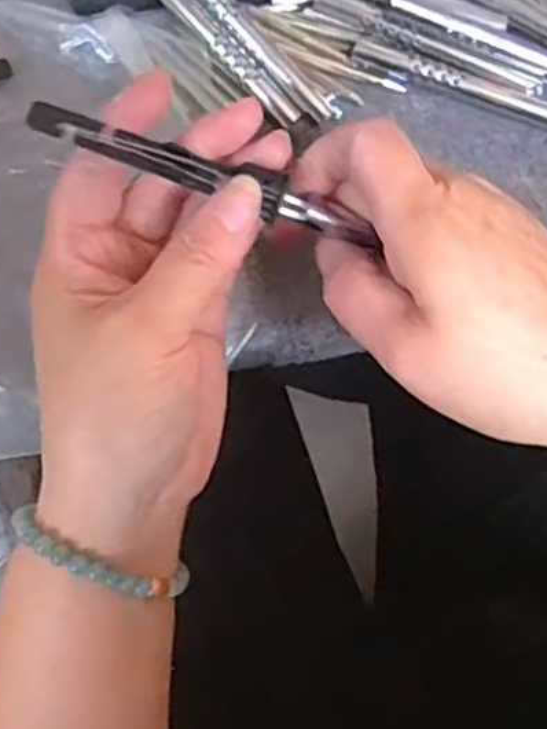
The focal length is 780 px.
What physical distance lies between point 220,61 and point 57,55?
7.8cm

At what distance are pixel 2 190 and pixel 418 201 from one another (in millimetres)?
198

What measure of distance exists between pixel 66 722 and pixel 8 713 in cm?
2.0

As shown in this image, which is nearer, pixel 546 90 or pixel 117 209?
pixel 117 209

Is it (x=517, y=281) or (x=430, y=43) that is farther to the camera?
(x=430, y=43)

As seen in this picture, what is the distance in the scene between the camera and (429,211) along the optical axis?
22.4 centimetres

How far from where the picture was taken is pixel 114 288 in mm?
240

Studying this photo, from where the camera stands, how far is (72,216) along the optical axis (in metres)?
0.242

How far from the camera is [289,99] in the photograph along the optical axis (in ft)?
1.081

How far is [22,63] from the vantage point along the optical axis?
338 millimetres

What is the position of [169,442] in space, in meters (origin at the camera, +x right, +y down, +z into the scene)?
(-0.030, 0.022, 0.232)

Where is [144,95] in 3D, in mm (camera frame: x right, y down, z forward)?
(-42, -89, 247)

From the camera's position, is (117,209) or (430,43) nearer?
(117,209)

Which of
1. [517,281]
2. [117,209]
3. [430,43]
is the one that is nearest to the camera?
[517,281]

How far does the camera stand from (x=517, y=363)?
22.0cm

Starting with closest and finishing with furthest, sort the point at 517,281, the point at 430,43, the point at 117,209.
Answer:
the point at 517,281, the point at 117,209, the point at 430,43

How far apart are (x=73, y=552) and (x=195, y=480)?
1.70 inches

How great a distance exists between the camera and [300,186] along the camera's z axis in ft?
0.844

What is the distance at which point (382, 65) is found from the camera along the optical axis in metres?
0.336

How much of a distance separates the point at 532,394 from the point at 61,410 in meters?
0.137

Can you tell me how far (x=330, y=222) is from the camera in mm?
260

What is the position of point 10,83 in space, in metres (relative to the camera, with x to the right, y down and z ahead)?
(-0.119, -0.127, 0.338)
